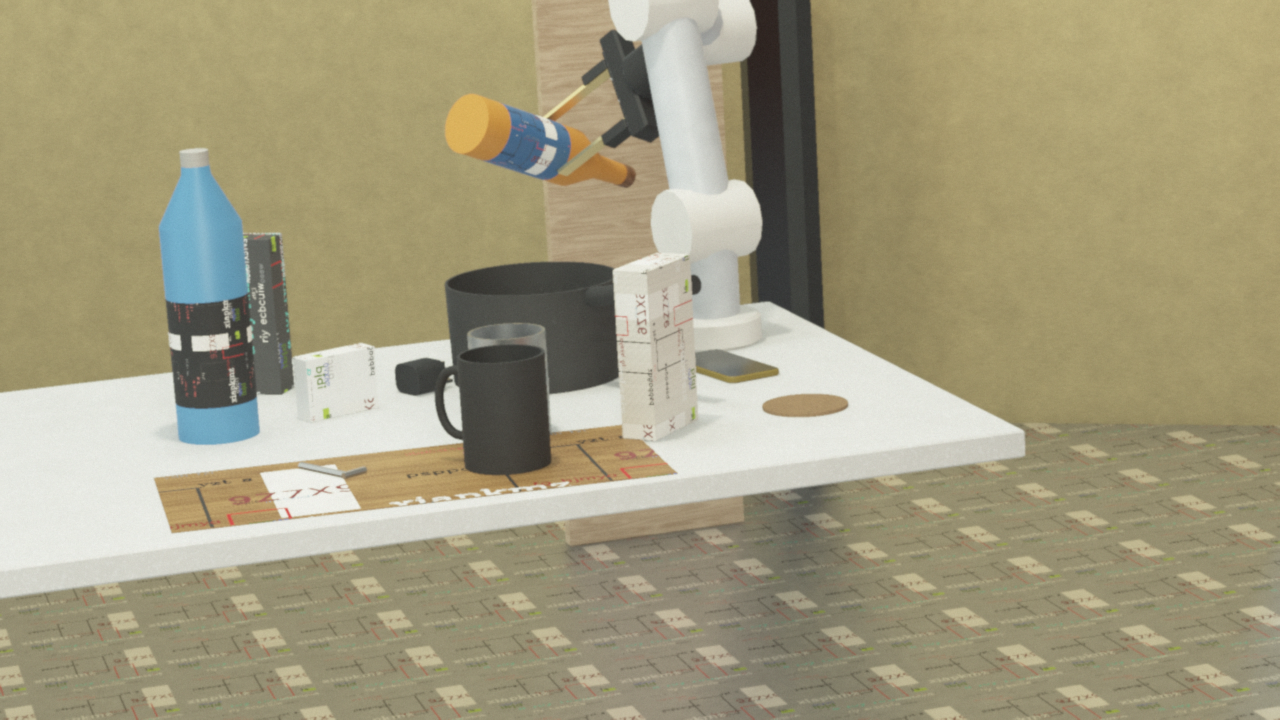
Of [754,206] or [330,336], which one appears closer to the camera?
[754,206]

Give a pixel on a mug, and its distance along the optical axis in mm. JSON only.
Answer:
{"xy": [500, 408], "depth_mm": 2858}

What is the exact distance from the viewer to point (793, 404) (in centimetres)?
308.6

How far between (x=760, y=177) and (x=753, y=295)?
271mm

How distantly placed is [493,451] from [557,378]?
352 mm

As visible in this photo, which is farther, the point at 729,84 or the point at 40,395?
the point at 729,84

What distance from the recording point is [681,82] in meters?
3.37

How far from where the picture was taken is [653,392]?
2.96 meters

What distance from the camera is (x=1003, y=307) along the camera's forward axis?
6.31 m

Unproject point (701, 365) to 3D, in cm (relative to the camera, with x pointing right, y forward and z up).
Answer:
(7.0, 327.6, -0.6)

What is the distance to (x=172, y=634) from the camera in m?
5.19

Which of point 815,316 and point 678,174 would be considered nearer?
point 678,174

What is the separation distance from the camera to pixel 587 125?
543.9 cm

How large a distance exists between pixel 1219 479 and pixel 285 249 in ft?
7.41

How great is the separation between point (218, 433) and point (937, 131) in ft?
11.23

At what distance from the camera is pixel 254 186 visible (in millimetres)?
6712

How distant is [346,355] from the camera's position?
3.16 m

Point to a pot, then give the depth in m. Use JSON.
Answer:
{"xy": [561, 315], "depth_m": 3.196}

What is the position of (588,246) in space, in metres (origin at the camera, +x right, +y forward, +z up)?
(-0.098, 5.486, 0.217)
